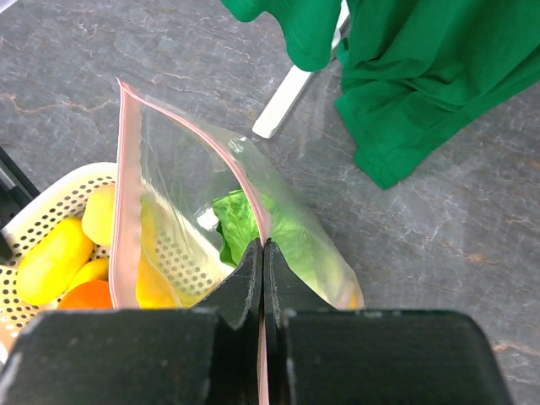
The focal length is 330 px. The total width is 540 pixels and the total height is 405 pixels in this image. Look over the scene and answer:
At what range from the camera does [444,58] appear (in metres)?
0.421

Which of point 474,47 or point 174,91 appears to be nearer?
point 474,47

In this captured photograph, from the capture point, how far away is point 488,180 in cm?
46.8

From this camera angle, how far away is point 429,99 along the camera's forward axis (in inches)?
18.16

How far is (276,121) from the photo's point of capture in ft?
1.576

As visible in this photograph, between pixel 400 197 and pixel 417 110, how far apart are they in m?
0.125

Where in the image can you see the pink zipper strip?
[126,168]

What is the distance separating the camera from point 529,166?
0.470 meters

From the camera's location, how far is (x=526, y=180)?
0.466 metres

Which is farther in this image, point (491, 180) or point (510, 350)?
point (491, 180)

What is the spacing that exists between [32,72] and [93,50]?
10.6 cm

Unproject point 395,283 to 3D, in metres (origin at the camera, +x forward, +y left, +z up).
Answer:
(0.441, -0.170, -0.107)

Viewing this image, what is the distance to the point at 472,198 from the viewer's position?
0.463 meters

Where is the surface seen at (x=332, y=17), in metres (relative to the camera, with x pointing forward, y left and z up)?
(0.252, -0.050, 0.143)

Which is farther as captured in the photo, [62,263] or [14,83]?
[14,83]

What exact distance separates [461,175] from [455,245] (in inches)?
4.06

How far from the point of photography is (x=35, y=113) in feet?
1.715

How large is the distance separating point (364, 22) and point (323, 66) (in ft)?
0.239
